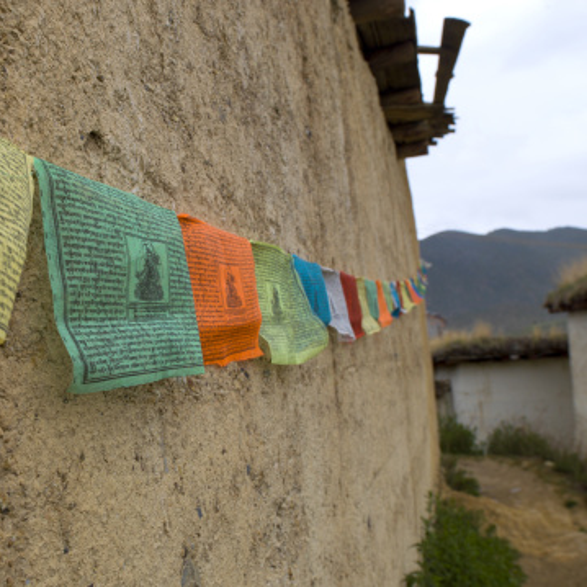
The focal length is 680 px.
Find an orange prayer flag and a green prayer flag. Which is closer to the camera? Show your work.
Orange prayer flag: pixel (223, 291), depth ≈ 90.4 cm
Green prayer flag: pixel (116, 283), depth ≈ 80.5 cm
Compare the depths: 80.5 < 90.4
Closer to the camera: green prayer flag
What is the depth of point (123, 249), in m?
0.812
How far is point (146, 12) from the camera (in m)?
0.892
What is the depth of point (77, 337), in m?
0.778
